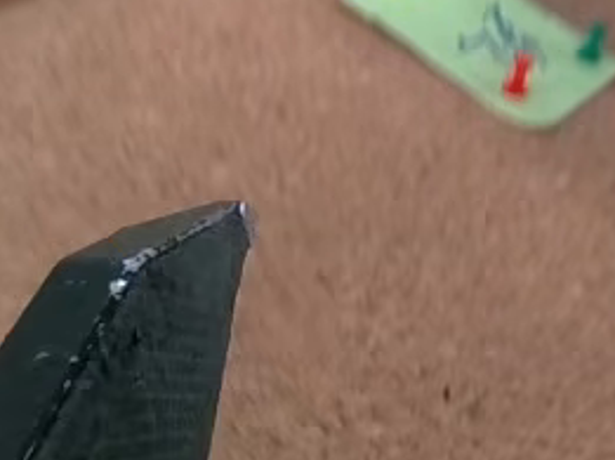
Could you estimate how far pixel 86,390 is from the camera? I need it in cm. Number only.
7.1
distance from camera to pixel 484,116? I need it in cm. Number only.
25.0
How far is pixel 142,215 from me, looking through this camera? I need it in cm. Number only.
21.2
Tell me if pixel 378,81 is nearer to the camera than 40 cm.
yes
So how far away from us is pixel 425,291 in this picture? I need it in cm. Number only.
20.8
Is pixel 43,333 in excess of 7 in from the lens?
no
